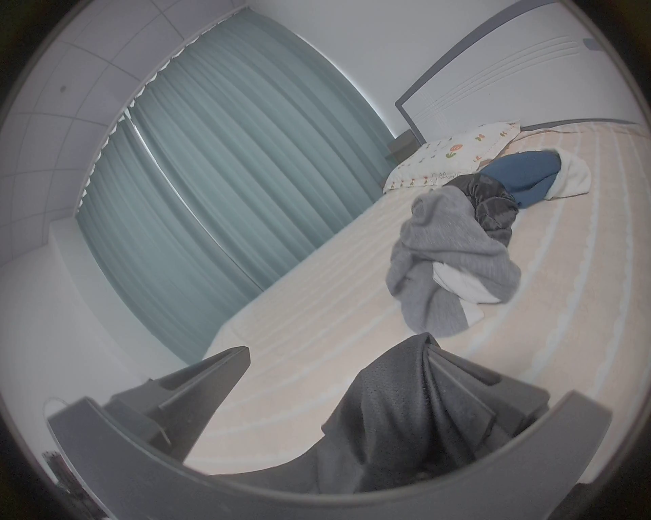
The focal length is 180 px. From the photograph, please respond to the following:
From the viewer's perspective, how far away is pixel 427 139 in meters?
0.899

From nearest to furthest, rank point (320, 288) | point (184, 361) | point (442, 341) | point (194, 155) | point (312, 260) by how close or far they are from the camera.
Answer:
point (442, 341) → point (320, 288) → point (312, 260) → point (194, 155) → point (184, 361)

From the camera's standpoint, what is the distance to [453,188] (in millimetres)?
263

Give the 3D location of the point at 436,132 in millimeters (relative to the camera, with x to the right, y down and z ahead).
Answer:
(662, -762, 785)

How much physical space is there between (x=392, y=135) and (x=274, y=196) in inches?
43.55

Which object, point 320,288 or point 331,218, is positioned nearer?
point 320,288

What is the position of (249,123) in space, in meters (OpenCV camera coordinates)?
(-0.586, -1.068, 1.084)

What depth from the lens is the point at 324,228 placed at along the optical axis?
4.570 feet

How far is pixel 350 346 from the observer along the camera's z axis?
29.7 cm

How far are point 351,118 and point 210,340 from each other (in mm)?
2544

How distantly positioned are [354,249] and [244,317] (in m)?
0.755

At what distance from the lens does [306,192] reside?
129.7 cm

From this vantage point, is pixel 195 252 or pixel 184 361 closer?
pixel 195 252

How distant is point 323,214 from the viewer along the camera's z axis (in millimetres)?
1361

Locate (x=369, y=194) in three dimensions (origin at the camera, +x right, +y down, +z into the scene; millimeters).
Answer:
(364, -549, 1377)

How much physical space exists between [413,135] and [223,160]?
1427mm

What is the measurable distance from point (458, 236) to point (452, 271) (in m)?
0.050

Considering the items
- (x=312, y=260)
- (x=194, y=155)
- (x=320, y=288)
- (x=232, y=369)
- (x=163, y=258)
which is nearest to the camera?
(x=232, y=369)

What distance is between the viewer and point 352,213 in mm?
1383

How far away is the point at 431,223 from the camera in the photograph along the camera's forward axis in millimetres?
253

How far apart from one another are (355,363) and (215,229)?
1472mm

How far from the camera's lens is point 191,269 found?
53.75 inches
